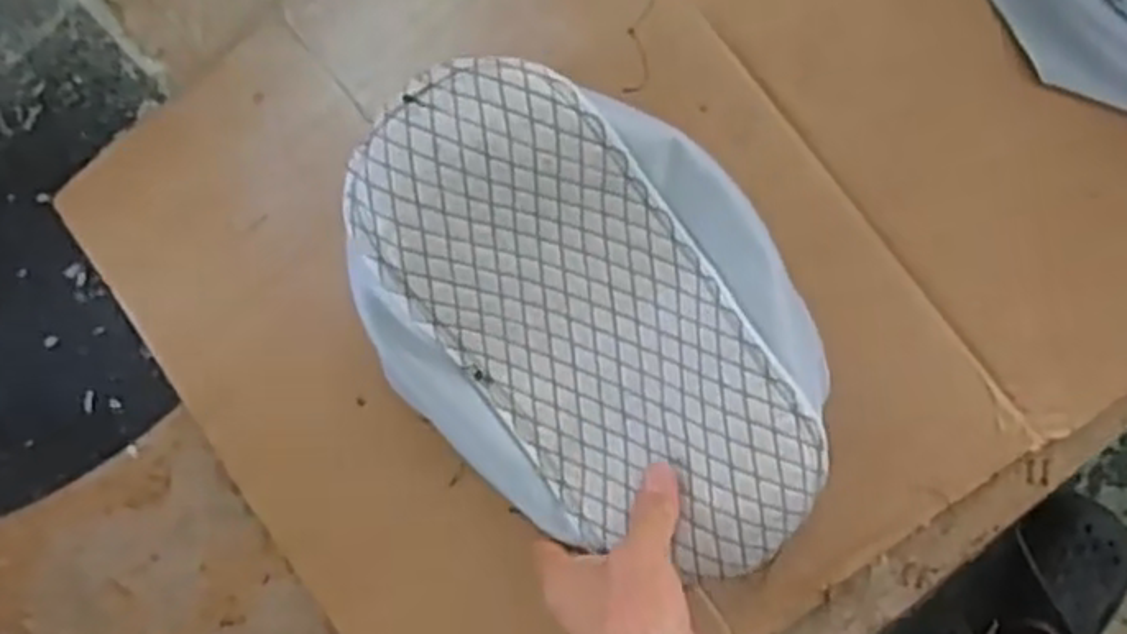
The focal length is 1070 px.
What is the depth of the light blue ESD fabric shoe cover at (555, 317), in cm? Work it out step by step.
Opposite edges: (388, 104), (804, 519)
Actual span ~ 31.3 cm
Span in pixels = sqrt((804 - 388)**2 + (519 - 104)**2) = 588 px
Distance from the camera = focal length * actual span / span in pixels = 1070 * 31.3 / 588 = 57.0 cm
